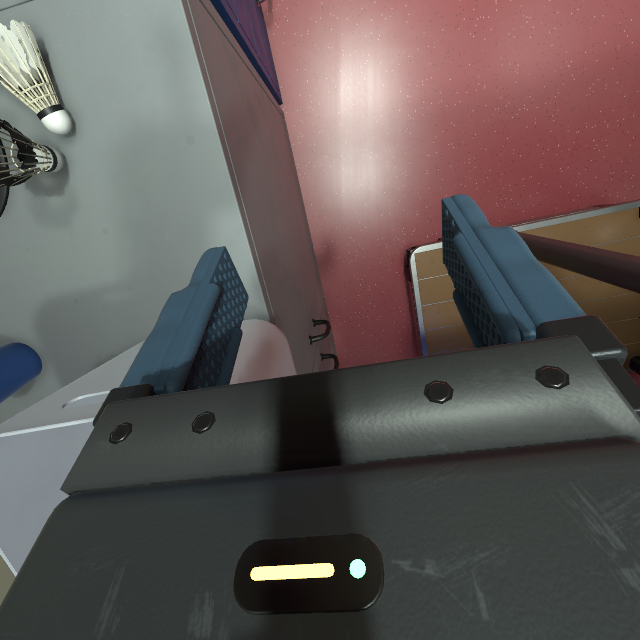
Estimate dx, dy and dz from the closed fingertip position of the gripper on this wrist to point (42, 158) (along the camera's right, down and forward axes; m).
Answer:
(-0.312, -0.150, 0.244)

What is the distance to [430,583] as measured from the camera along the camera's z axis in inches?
1.61

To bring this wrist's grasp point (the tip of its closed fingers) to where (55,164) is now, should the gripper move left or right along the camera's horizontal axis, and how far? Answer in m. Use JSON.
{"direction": "left", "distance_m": 0.301}

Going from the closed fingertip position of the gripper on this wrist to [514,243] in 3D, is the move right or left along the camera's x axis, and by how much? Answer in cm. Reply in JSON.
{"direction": "right", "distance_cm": 4.9}

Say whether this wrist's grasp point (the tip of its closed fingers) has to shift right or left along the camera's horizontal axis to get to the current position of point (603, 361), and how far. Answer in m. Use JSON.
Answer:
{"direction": "right", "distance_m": 0.048}

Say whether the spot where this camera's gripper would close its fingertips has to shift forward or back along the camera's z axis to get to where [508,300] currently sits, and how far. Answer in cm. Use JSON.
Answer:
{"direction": "back", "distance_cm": 6.4}

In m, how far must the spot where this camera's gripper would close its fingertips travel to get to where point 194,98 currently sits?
0.352

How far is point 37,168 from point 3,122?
0.076 meters

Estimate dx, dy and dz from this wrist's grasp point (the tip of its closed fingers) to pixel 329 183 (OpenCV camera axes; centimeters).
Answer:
(2.6, -43.5, 106.6)

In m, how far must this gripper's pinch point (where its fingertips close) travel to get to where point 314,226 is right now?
1.155

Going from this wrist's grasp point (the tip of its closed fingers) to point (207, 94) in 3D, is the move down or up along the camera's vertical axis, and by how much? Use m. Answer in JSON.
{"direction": "up", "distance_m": 0.217}

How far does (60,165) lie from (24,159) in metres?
0.075

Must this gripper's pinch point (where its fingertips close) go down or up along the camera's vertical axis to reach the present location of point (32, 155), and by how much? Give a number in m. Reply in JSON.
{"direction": "up", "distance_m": 0.134}

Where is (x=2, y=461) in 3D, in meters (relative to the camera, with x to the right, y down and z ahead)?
(-0.281, 0.125, 0.317)

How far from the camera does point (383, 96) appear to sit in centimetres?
112.5

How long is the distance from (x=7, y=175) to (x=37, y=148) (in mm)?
41

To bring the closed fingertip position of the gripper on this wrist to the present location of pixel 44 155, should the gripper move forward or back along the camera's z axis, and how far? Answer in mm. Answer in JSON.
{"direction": "forward", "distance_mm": 243}

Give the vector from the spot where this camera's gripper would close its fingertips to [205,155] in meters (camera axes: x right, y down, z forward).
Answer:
(-0.137, -0.160, 0.258)

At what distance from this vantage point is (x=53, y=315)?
484mm

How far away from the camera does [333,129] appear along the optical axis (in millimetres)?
1162
